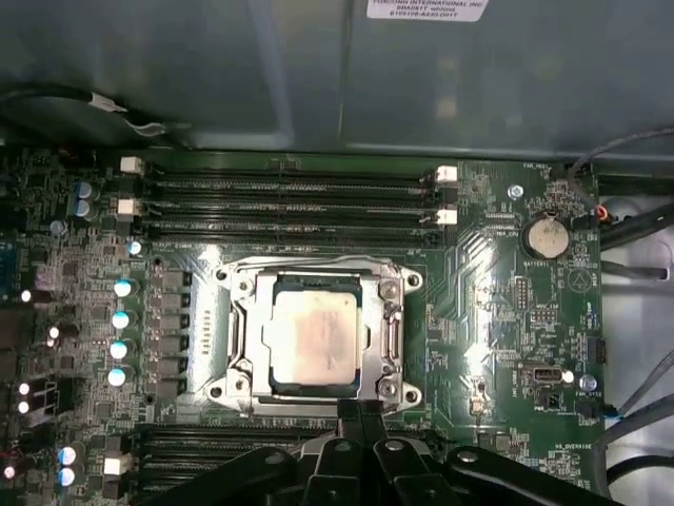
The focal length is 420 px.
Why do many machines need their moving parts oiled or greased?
Lubrication reduces friction, so the parts move smoothly and wear out more slowly.
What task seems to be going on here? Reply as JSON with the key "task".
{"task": "working on a computer motherboard, apparently around the CPU socket"}
Where along the depth axis is the point at (578, 408), counting from the camera, in millimetres?
202 mm.
I need to know which is nearer the camera, the green motherboard at (506, 317) or the point at (279, 115).
The point at (279, 115).
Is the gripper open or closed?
The gripper looks closed, with its fingertips together.
Find the distance between the point at (320, 278) and the camera. Use millimetres.
202 mm.
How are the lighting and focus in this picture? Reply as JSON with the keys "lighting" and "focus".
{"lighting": "bright in the middle, with glare on shiny parts", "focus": "slightly soft, with fine print hard to read"}
